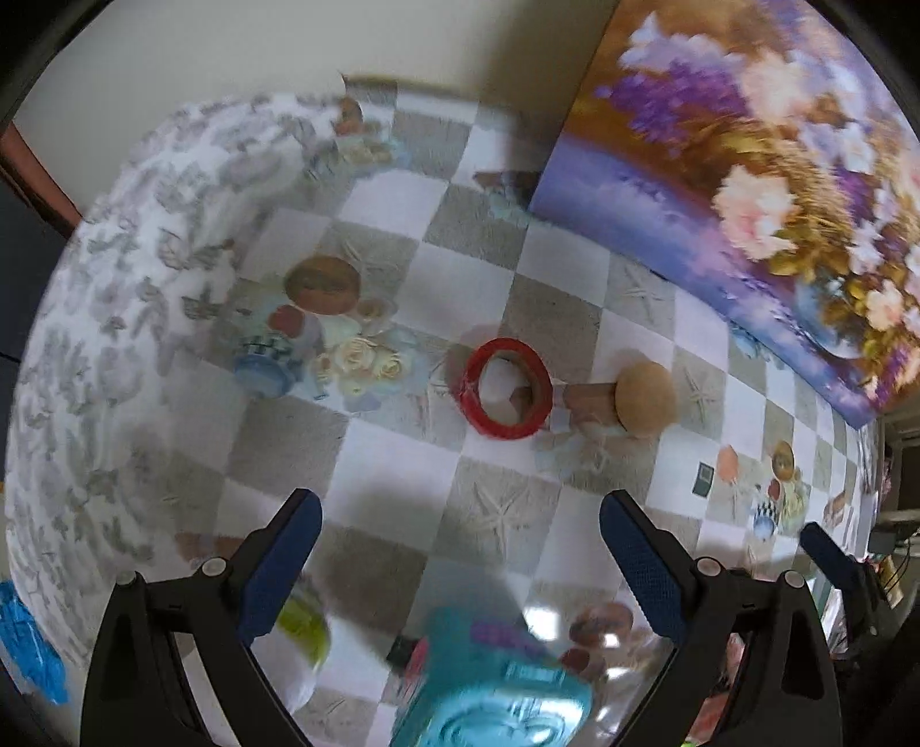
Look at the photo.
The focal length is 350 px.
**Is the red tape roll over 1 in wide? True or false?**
true

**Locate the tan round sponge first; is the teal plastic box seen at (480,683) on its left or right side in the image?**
left

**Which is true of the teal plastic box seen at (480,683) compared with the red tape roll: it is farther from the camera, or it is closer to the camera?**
closer

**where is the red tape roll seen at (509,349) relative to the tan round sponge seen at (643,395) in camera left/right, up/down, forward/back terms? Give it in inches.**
3.6 in to the left; 1.0 in up; 0.3 in back

